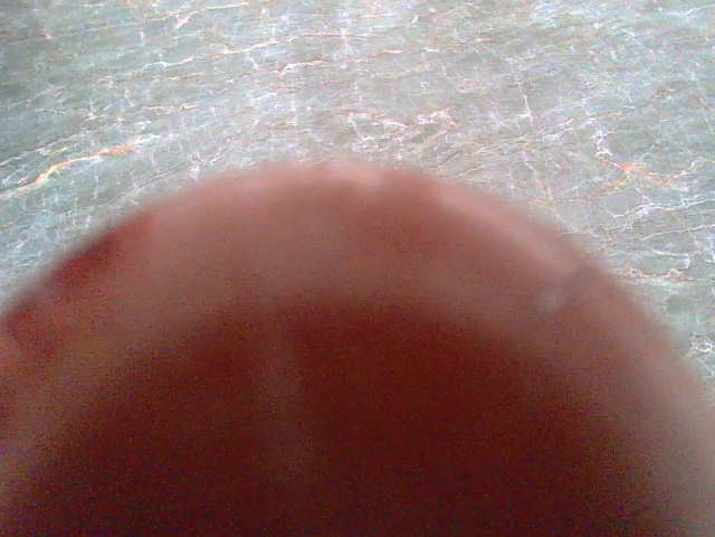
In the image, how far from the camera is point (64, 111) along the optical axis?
380 mm

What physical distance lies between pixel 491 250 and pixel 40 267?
1.003 ft

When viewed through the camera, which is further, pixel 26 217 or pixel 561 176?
pixel 26 217

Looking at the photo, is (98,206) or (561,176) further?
(98,206)

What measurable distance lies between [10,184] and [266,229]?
0.249m

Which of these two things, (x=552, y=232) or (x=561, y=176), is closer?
(x=552, y=232)

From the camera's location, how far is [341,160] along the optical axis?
1.078 ft

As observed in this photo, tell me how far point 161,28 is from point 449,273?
0.390m

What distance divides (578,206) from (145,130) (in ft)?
1.117

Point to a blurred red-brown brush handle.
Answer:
(358, 392)

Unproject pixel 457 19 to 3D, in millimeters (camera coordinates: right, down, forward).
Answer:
(87, -223, 395)

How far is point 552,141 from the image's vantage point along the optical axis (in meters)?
0.321

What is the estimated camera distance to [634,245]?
0.908ft

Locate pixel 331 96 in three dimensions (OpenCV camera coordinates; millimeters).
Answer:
(-26, -139, 361)

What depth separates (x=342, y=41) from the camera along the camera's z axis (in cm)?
39.3

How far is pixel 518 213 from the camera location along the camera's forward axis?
295 millimetres

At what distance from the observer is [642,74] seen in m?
0.345

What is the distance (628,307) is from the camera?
10.18 inches
